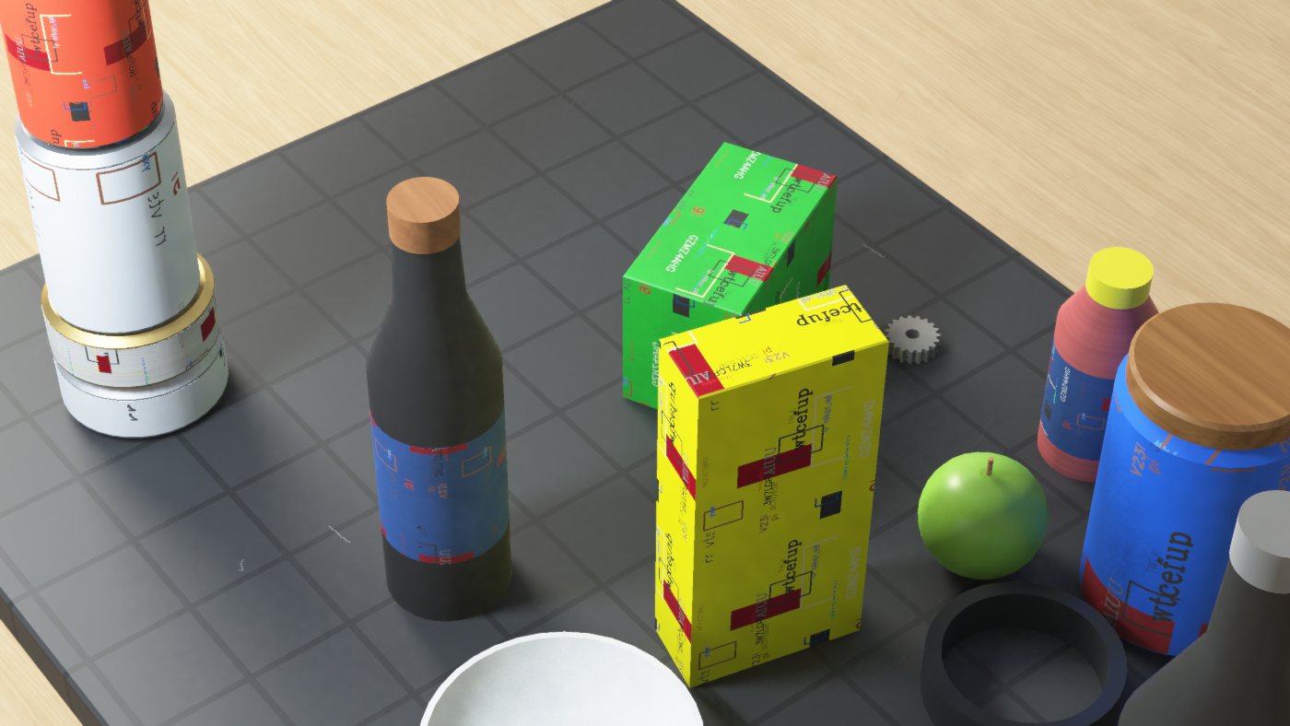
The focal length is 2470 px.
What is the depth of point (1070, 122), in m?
2.644
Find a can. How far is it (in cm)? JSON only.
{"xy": [113, 228], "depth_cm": 114.9}
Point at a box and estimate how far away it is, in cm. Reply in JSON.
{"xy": [726, 255], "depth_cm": 122.4}
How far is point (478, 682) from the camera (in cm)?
110.4
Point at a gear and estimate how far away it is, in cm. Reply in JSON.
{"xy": [912, 339], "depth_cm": 129.2}
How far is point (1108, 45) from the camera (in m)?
2.748
